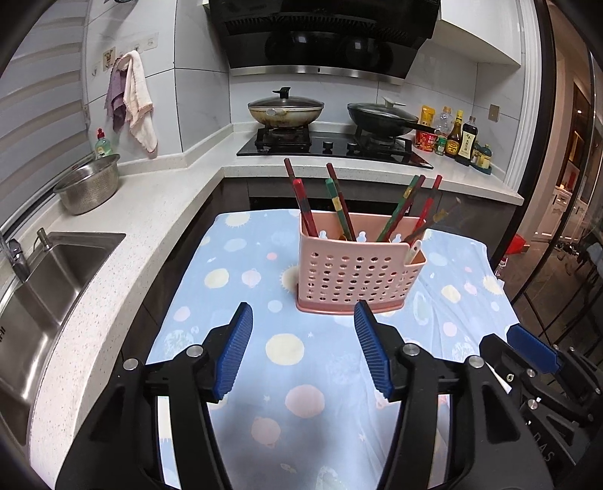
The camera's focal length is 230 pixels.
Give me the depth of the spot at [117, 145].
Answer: The spot at [117, 145] sits about 613 mm away.
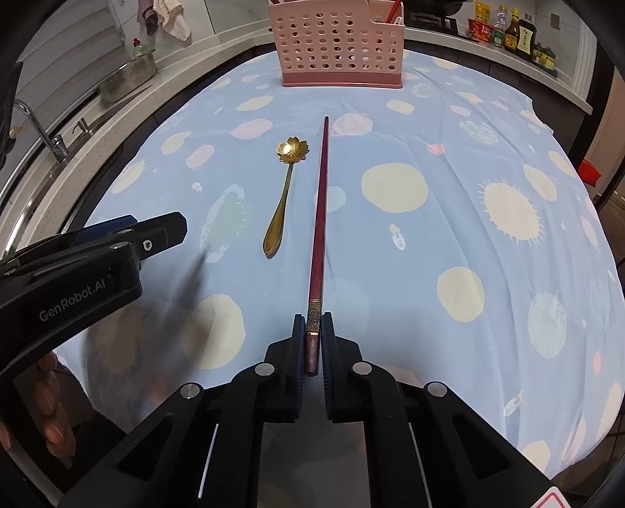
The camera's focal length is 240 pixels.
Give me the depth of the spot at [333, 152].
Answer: The spot at [333, 152] sits about 196 mm away.
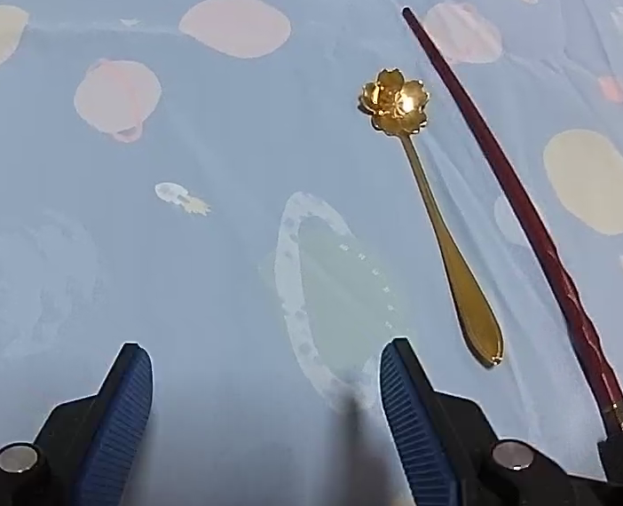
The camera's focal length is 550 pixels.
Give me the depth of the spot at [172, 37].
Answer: The spot at [172, 37] sits about 218 mm away.
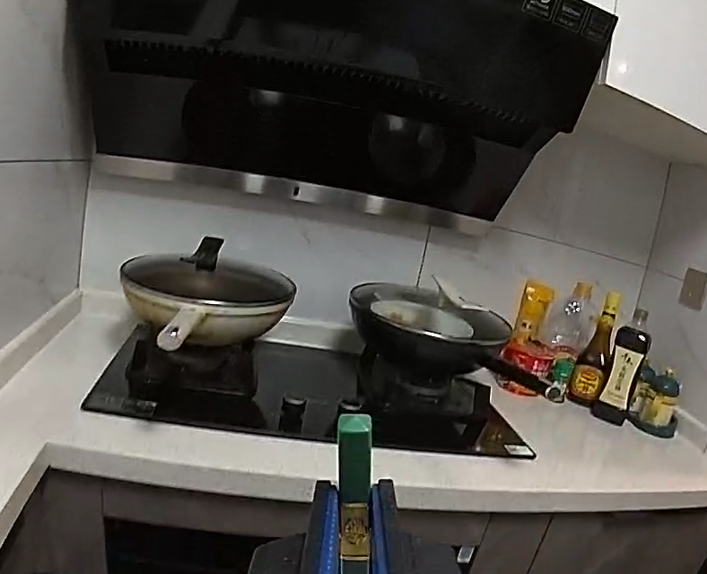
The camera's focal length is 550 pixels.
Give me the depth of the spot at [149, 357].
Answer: The spot at [149, 357] sits about 932 mm away.
